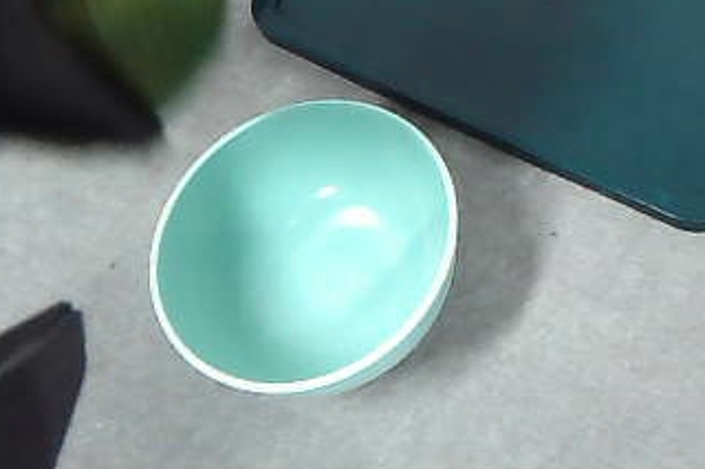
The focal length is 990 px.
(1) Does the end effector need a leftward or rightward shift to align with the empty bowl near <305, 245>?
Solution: That's left.
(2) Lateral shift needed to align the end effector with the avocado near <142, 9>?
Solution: My estimate is 0.092 m to the left.
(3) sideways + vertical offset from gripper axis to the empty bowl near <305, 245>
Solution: It's 0.062 m to the left and 0.143 m down.
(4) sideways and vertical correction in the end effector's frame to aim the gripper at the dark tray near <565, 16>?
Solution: Aligning the claw with the dark tray near <565, 16> in the gripper's own frame takes 0.055 m to the right and 0.064 m down.
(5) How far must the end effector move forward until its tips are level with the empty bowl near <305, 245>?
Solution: 0.269 m forward.
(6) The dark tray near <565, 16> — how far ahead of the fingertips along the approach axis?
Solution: The dark tray near <565, 16> is 0.347 m ahead.
